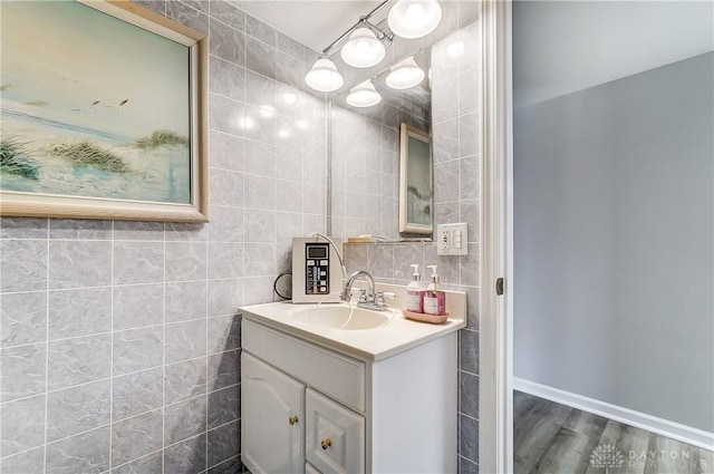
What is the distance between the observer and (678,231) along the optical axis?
1.67 metres

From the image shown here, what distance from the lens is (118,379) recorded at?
1047mm

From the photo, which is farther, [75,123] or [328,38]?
[328,38]

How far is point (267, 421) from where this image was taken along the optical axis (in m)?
1.15

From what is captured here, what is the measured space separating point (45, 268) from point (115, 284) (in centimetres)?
18

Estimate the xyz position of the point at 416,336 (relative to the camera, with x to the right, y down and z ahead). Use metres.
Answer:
(0.18, 0.30, 0.89)

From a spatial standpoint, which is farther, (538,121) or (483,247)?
(538,121)

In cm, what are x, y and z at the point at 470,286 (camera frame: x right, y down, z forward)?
(42, 18, 109)

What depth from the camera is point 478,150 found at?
1.09 m

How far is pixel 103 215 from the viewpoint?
0.99 metres

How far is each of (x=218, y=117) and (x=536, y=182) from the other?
83.7 inches

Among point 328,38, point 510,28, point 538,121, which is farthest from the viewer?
point 538,121

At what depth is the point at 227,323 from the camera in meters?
1.31

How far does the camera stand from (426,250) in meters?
1.23

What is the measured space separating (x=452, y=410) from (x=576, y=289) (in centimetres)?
150

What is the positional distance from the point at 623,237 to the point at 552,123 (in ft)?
2.92

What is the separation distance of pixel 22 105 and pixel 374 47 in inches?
48.3

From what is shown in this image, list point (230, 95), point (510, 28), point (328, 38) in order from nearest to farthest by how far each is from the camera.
point (510, 28), point (230, 95), point (328, 38)

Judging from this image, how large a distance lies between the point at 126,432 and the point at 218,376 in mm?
330

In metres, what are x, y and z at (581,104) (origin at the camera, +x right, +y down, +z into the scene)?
(1.51, -0.89, 1.99)

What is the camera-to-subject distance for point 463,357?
109 centimetres

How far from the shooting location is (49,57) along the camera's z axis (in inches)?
36.5

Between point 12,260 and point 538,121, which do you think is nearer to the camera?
point 12,260
